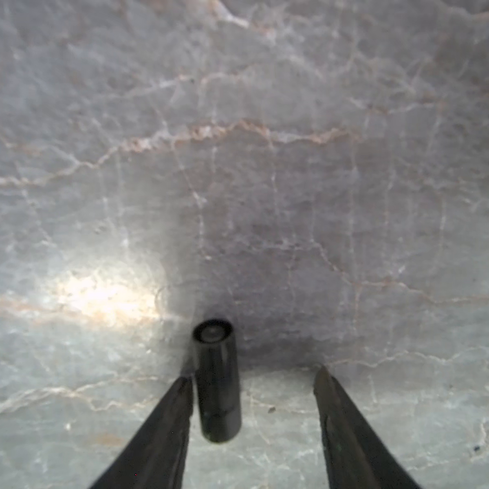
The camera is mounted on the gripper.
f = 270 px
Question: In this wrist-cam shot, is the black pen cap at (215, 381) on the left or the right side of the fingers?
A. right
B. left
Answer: B

